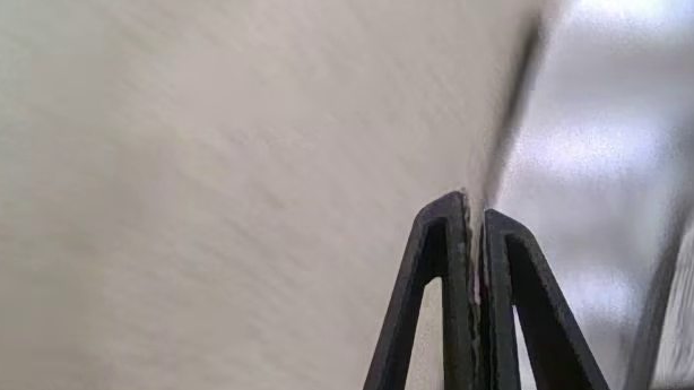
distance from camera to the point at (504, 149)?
Relative to the camera, the point at (504, 149) sits at a depth of 36.8 centimetres.
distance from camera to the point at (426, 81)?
Relative to the camera, the point at (426, 81) sits at a depth of 36.8 centimetres.
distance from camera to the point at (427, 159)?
Relative to the camera, the point at (427, 159) sits at a depth of 35.3 centimetres.
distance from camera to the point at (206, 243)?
Relative to the camera, the point at (206, 243) sits at a depth of 30.8 centimetres.
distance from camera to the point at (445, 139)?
Relative to the camera, the point at (445, 139) sits at a depth of 36.0 centimetres.
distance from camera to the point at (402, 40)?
Relative to the camera, the point at (402, 40) sits at a depth of 37.2 centimetres.
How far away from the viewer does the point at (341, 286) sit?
In this image, the depth of the point at (341, 286) is roughly 32.0 centimetres.
